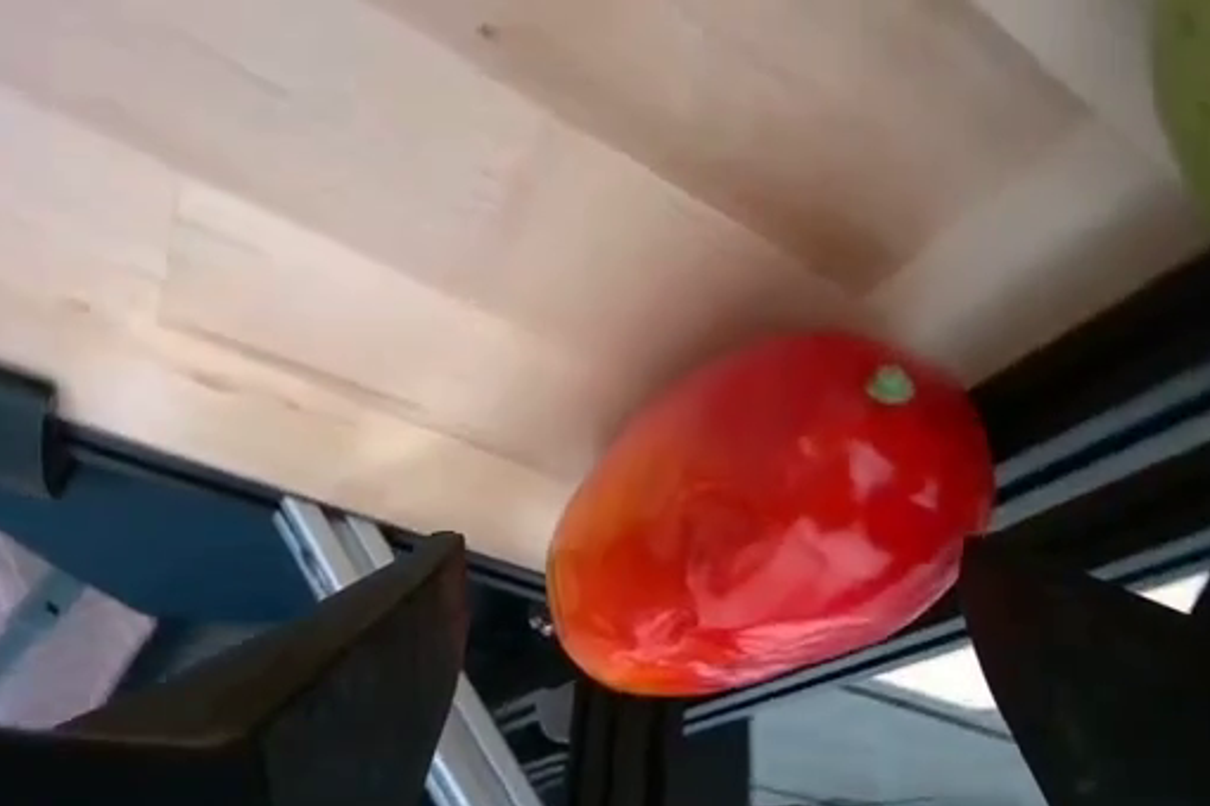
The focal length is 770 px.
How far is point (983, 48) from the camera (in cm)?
10.3
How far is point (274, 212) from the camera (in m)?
0.134
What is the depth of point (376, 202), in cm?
13.1
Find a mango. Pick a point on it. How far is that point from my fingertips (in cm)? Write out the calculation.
Where the fingertips would meet: pixel (726, 561), depth ≈ 10.9 cm
Mango: pixel (769, 510), depth ≈ 12.4 cm
Ahead = object depth - fingertip depth = 12.4 - 10.9 = 1.5 cm
Right of the fingertips ≈ 0.8 cm
Down from the fingertips ≈ -0.6 cm
Straight-line distance = √(ahead² + right² + down²) = √(1.5² + 0.8² + (-0.6)²) = 1.8 cm
